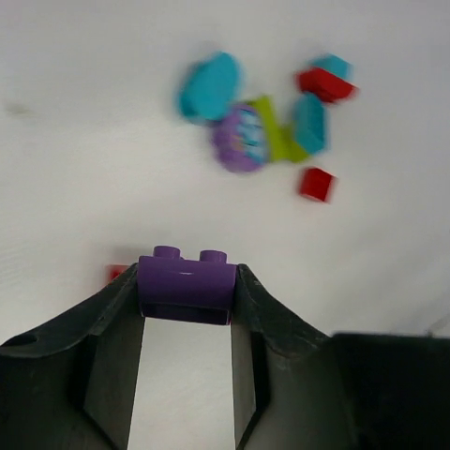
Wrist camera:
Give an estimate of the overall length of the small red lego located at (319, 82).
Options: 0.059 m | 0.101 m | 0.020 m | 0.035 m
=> 0.059 m
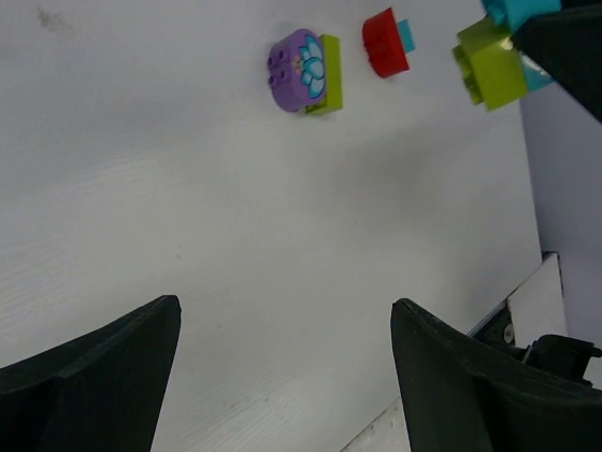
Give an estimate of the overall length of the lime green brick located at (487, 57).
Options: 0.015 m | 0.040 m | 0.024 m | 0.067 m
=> 0.040 m
